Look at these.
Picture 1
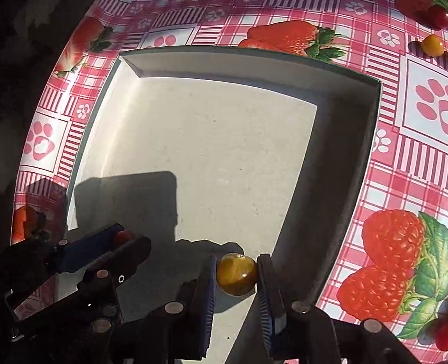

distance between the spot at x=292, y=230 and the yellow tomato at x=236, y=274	5.3 centimeters
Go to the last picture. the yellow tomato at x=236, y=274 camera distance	10.7 centimeters
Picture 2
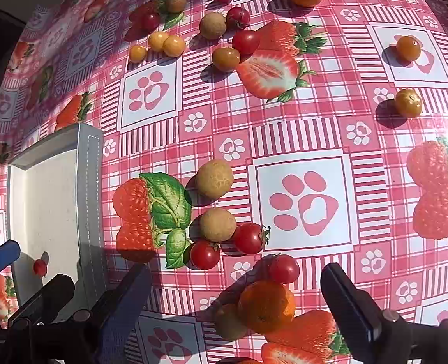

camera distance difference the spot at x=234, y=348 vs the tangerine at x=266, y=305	3.0 centimeters
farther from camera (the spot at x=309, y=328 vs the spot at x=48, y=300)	The spot at x=309, y=328
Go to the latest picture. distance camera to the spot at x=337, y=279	8.8 centimeters
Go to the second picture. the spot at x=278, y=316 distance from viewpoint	13.2 centimeters
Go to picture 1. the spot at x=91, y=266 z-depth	11.5 centimeters
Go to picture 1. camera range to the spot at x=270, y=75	15.2 centimeters
